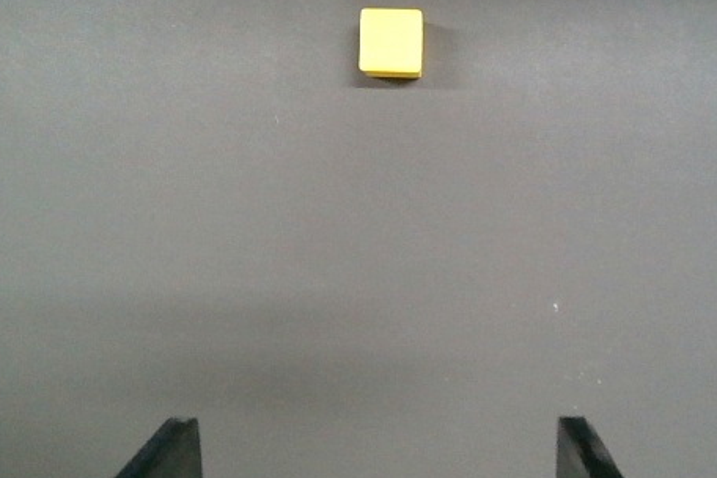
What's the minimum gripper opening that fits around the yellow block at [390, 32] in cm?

about 5.0 centimetres

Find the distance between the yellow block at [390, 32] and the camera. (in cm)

about 49.1 centimetres

